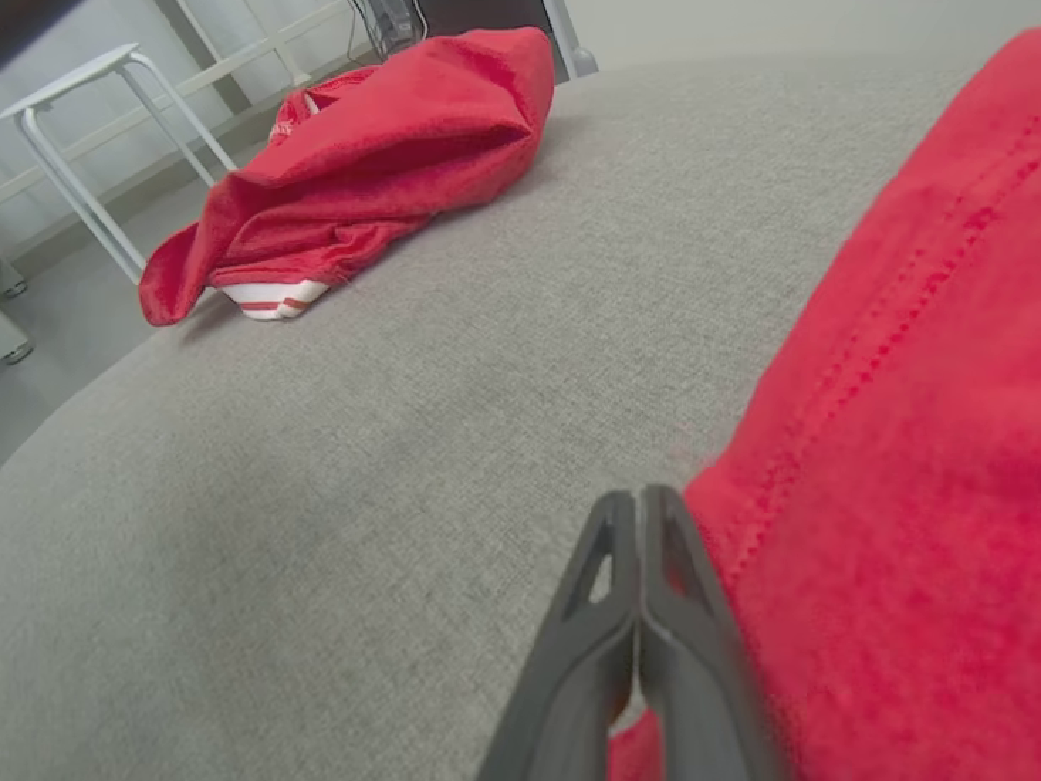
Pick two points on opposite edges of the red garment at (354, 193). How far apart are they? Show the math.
True span: about 6.4 cm
Edges: (312, 117), (385, 247)
Span in the image = sqrt((385 - 312)^2 + (247 - 117)^2) = 149 px
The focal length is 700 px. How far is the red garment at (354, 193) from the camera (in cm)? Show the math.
Distance from the camera = focal length * true span / span in the image = 700 * 6.4 / 149 = 30.1 cm
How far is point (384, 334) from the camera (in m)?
0.250
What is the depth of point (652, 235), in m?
0.230
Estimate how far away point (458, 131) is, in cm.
28.1
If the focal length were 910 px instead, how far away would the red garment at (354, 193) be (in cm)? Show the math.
Distance from the camera = focal length * true span / span in the image = 910 * 6.4 / 149 = 39.1 cm
